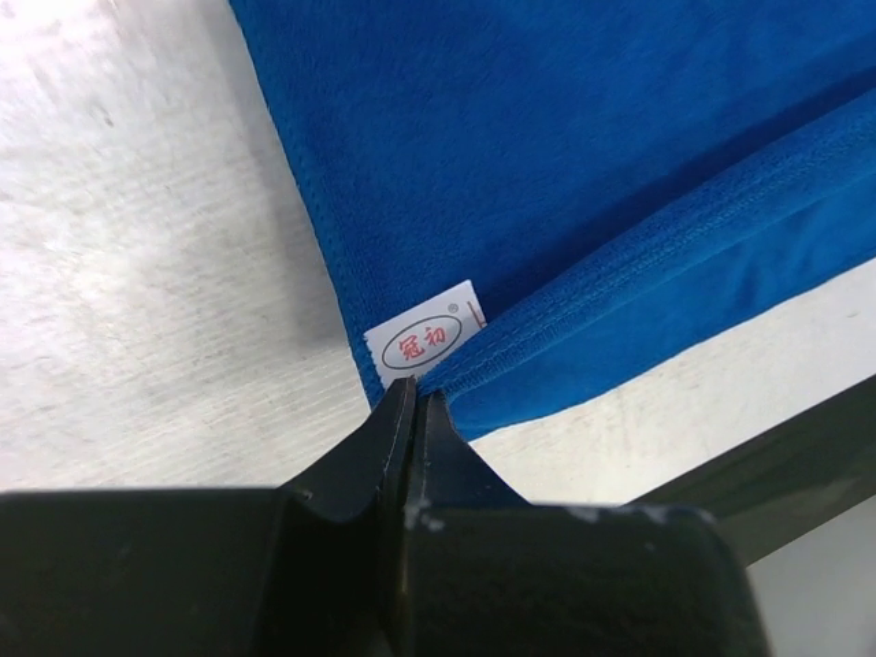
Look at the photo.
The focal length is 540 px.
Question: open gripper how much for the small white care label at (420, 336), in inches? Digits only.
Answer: 0.7

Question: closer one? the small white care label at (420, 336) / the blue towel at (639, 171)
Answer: small white care label

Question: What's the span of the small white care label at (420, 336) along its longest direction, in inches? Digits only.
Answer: 1.4

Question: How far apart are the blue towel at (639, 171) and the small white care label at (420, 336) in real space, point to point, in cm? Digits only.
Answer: 9.4

